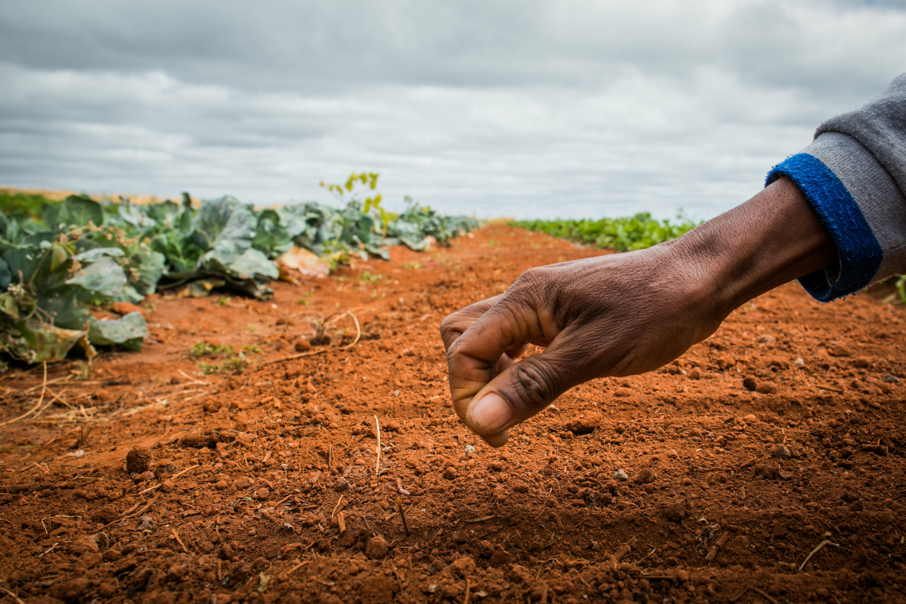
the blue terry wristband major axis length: 8.5 centimeters
